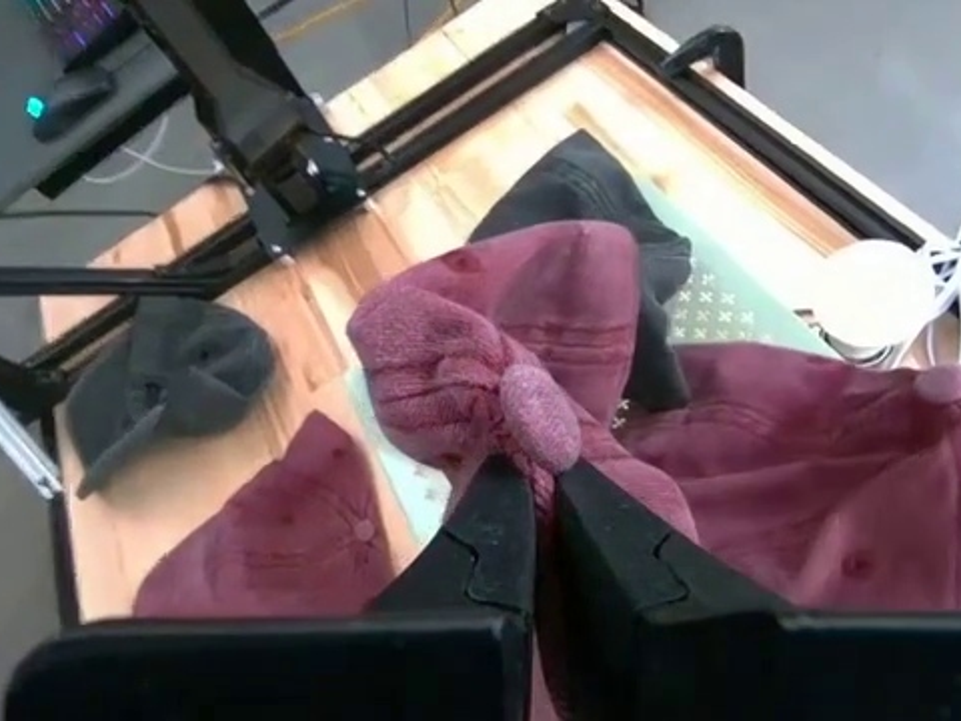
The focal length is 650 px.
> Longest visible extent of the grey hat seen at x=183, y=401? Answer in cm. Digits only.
22.0
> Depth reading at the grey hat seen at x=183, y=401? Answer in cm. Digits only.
56.5
